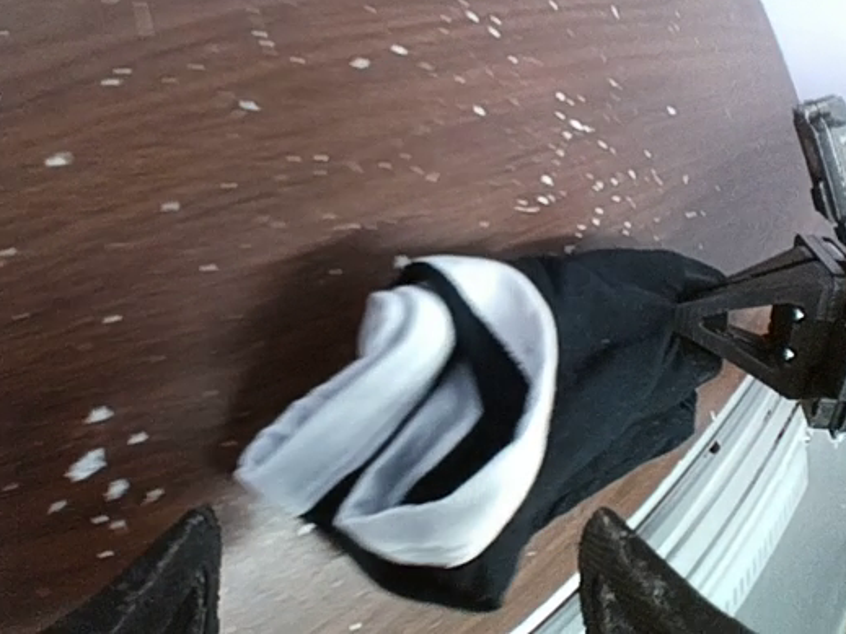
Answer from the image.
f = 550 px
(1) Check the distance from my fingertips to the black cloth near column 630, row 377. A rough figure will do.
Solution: 15 centimetres.
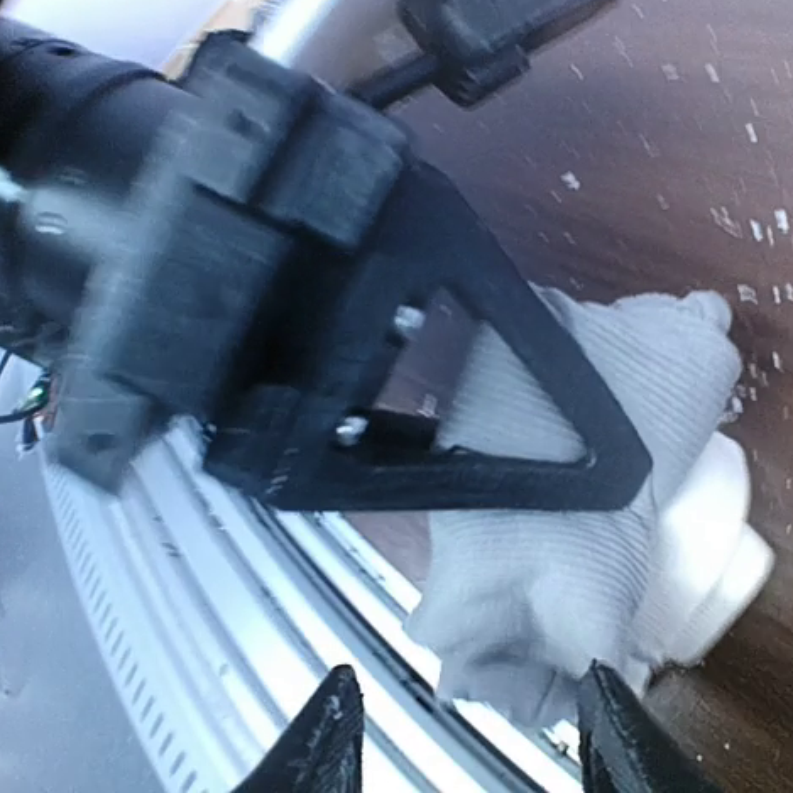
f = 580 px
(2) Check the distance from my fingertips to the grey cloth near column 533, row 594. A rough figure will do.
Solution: 3 centimetres.
